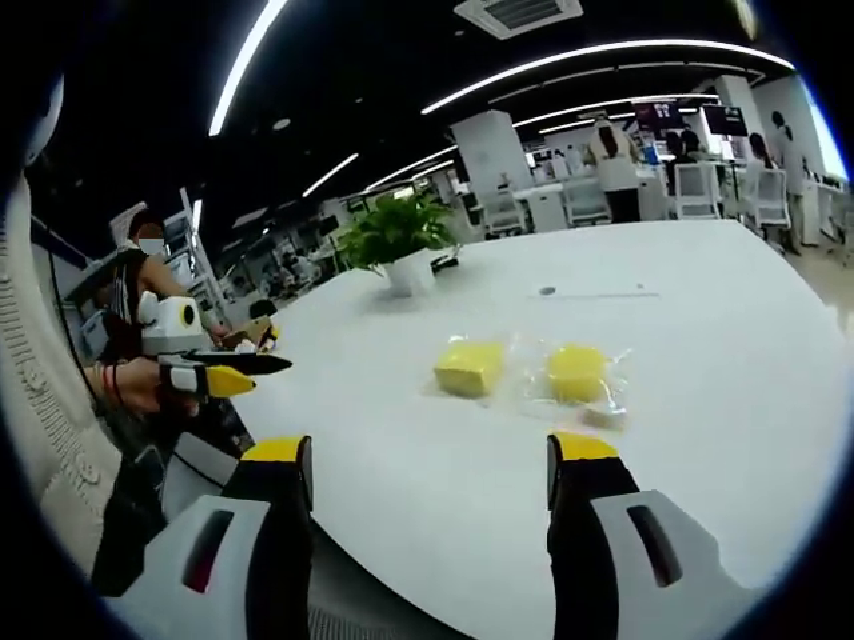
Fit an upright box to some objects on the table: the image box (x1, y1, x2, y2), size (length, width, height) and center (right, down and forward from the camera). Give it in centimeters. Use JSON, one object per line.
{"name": "yellow sponge", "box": [547, 344, 607, 403], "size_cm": [7.2, 6.8, 4.2], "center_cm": [18.4, 7.4, 30.7]}

